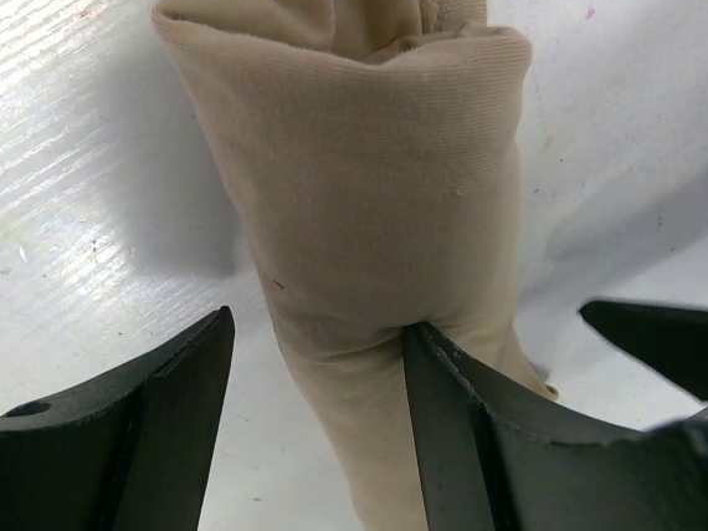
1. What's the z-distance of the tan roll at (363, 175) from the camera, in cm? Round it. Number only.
12
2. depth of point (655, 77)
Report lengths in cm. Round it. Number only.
17
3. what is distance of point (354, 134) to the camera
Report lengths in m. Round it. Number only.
0.11
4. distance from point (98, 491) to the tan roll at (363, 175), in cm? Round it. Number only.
8
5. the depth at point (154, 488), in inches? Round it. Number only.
3
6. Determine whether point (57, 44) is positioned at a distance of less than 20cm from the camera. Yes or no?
Yes.
